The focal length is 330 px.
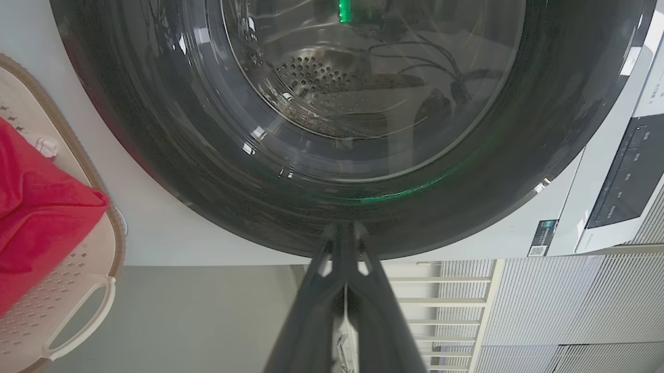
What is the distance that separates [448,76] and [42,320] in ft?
1.799

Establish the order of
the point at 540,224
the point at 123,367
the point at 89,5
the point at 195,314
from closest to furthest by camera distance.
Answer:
the point at 89,5
the point at 540,224
the point at 123,367
the point at 195,314

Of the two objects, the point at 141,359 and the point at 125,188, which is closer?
the point at 125,188

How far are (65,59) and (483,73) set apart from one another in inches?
17.39

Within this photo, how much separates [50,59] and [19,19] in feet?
0.146

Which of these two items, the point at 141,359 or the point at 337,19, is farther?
the point at 141,359

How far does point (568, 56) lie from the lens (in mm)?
282

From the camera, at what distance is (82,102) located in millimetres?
387

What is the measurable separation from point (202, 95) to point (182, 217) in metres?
0.201

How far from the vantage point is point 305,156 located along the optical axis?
1.337ft

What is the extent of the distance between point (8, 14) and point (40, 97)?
0.280 ft

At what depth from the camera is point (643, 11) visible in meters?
0.245

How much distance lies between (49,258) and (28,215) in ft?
0.171

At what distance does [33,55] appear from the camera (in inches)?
14.17

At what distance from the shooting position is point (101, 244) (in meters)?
0.462

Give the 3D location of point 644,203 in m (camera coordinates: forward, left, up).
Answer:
(0.412, -0.423, -0.023)

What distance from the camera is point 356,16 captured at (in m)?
0.343

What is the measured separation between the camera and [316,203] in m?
0.399

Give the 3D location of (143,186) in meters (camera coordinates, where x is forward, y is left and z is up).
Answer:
(0.449, 0.251, -0.001)

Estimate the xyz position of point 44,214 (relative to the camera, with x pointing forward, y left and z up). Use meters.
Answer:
(0.377, 0.326, -0.032)

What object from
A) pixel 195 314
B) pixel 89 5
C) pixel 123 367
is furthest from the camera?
pixel 195 314

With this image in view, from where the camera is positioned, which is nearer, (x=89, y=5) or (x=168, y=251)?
(x=89, y=5)

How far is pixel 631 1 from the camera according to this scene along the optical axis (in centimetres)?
24.2
